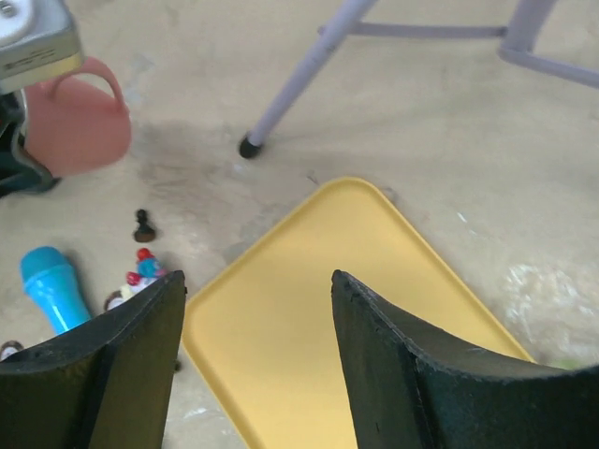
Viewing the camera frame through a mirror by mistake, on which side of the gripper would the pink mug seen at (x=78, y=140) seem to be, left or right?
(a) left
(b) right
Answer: b
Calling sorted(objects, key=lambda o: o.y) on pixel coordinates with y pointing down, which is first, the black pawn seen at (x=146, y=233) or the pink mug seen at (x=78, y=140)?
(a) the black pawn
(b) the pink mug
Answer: b
